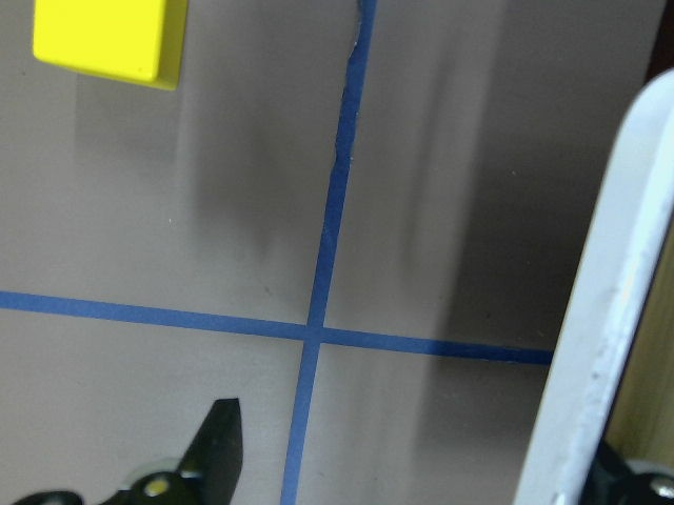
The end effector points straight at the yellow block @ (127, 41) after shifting ten centimetres to the left and eleven centimetres up.
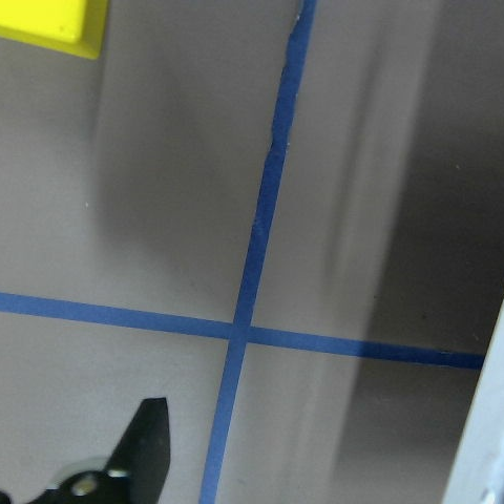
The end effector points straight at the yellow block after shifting nine centimetres to the left and eleven centimetres up.
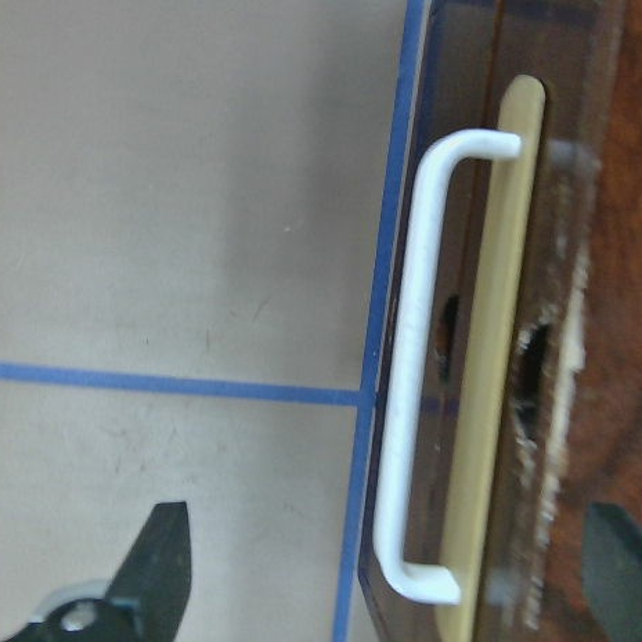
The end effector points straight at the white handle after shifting two centimetres to the right and eight centimetres down.
